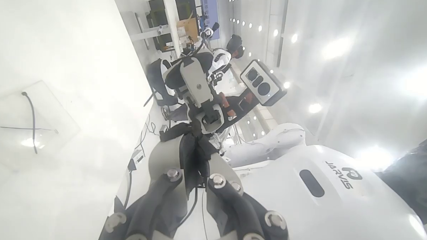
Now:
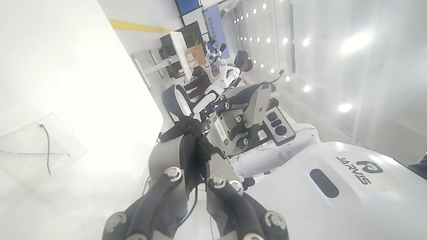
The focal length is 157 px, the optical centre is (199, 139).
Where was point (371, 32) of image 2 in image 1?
[351, 40]
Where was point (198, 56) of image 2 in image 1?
[191, 32]
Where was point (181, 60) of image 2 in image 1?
[173, 32]
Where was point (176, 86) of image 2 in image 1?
[162, 61]
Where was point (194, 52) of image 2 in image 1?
[187, 26]
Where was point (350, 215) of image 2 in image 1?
[332, 213]
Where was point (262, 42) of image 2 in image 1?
[253, 29]
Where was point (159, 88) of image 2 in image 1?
[144, 60]
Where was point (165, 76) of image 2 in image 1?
[151, 47]
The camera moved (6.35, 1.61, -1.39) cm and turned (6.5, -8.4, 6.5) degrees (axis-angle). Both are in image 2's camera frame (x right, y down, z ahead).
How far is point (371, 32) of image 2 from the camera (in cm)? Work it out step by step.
Same point in image 1: (351, 40)
Lens distortion: small
Without the rotation = (351, 40) rotated by (-6.5, 8.4, -6.5) degrees = (375, 31)
Disparity in x = 375 − 371 = 4 px, too small to triangulate
Estimated depth ≈ 316.2 cm
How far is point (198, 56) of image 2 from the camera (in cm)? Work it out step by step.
Same point in image 1: (191, 32)
Lens distortion: small
Without the rotation = (191, 32) rotated by (-6.5, 8.4, -6.5) degrees = (203, 57)
Disparity in x = 203 − 198 = 5 px, too small to triangulate
Estimated depth ≈ 228.8 cm
